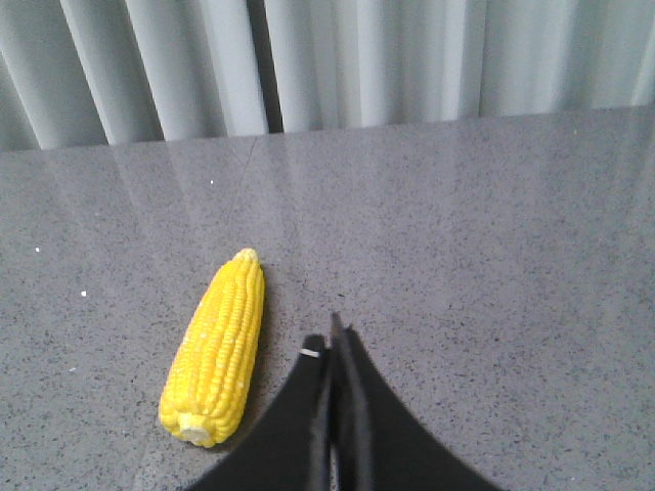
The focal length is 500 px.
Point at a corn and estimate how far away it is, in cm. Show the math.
Pixel: (215, 352)
Opposite edges: (185, 334), (256, 358)
Apparent size = sqrt((256 - 185)**2 + (358 - 334)**2) = 75 px
Physical size ~ 5.0 cm
Distance = focal length * physical size / apparent size = 500 * 5.0 / 75 = 33.3 cm
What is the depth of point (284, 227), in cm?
51.8
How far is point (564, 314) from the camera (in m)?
0.383
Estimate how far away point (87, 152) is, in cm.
72.4
